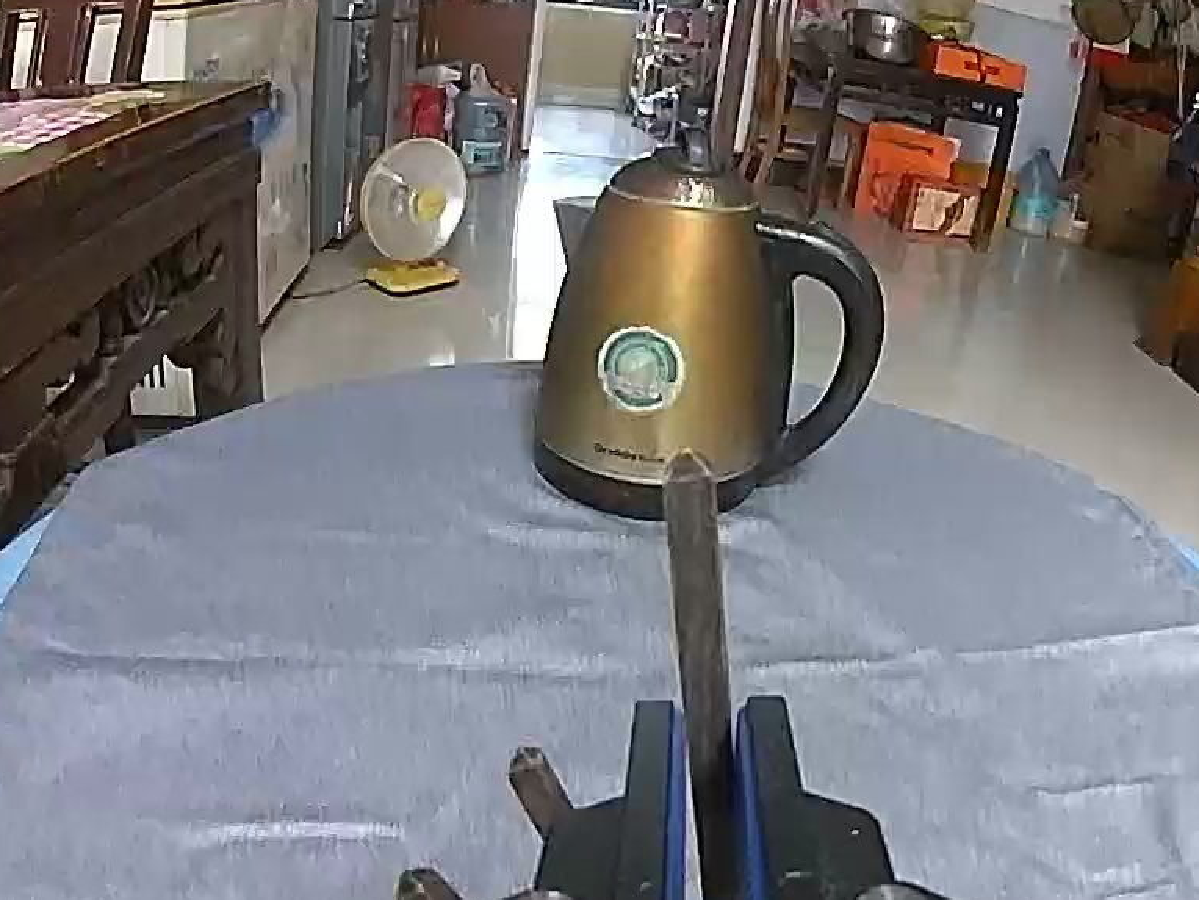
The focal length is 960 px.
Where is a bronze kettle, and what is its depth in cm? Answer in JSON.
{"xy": [672, 335], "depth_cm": 56.7}
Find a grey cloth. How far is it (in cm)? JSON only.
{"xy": [263, 675], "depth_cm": 43.3}
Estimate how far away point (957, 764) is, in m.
0.452
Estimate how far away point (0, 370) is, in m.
0.476
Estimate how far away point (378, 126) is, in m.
3.244
